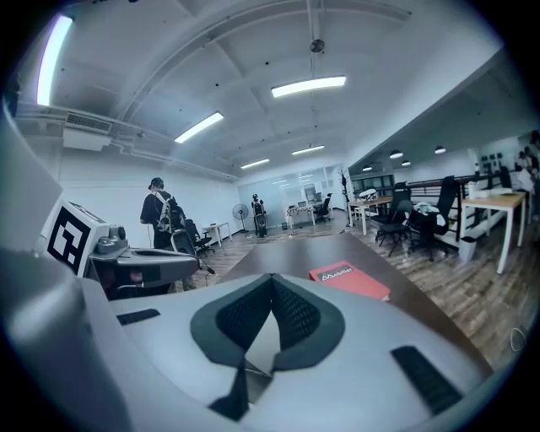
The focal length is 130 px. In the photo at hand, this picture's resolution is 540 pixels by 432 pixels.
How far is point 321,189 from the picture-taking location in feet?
17.152

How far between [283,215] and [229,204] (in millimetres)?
2488

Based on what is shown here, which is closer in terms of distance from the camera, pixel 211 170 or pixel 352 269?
pixel 352 269

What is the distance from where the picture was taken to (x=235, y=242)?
430.2 centimetres

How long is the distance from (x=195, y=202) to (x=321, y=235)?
410.4 centimetres

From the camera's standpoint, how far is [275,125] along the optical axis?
3622 millimetres

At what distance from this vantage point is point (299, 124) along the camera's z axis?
3.716m

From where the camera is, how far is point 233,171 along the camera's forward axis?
19.422 feet

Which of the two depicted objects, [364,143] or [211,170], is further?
[211,170]

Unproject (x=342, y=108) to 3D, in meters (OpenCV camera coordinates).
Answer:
(2.141, -3.120, 2.836)

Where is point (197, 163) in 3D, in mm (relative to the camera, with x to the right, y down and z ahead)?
(-2560, -1741, 3894)

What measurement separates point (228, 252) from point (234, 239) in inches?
59.86

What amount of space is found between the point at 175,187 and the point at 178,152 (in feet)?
3.609

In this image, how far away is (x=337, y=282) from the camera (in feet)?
1.166

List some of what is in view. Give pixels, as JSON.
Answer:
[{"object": "person", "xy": [162, 221]}]

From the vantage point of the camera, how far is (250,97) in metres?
2.297

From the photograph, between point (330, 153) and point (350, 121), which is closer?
point (350, 121)

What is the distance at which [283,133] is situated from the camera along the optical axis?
13.872 feet
